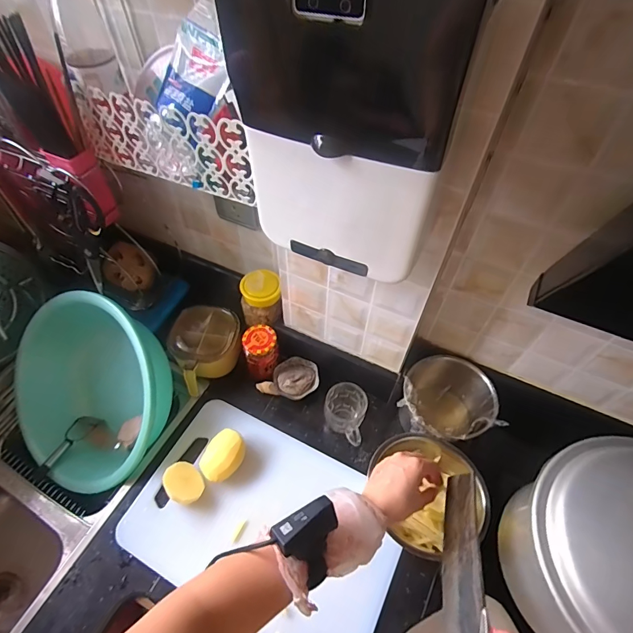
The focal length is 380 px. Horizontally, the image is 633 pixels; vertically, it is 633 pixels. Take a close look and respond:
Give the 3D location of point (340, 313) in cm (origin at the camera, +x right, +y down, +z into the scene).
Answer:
(4.0, -0.3, 65.1)

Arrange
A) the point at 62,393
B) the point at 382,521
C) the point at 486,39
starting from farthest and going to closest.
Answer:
1. the point at 62,393
2. the point at 382,521
3. the point at 486,39

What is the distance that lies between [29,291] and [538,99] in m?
0.924

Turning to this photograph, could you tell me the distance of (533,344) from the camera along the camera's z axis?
61.9 cm

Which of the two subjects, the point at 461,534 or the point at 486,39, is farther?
the point at 461,534

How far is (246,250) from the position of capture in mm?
785

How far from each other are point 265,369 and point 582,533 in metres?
0.537

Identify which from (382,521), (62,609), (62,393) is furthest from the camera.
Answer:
(62,393)

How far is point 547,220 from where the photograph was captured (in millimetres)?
480

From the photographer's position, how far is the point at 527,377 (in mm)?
668

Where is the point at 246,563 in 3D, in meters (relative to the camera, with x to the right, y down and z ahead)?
(-0.071, 0.248, 0.363)

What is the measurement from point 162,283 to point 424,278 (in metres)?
0.595

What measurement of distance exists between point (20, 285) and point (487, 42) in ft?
2.882

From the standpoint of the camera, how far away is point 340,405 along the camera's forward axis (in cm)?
74.5

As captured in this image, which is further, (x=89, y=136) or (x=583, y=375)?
(x=583, y=375)

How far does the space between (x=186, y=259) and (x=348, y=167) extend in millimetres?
588

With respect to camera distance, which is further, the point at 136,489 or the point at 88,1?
the point at 136,489

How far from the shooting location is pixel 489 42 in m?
0.308

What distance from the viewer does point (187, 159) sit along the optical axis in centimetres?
50.7

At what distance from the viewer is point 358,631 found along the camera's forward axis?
538 millimetres

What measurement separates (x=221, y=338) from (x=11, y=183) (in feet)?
1.460

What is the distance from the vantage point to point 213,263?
2.901 feet

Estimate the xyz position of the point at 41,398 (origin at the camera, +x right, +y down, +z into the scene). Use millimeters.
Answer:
(-604, 181, 793)
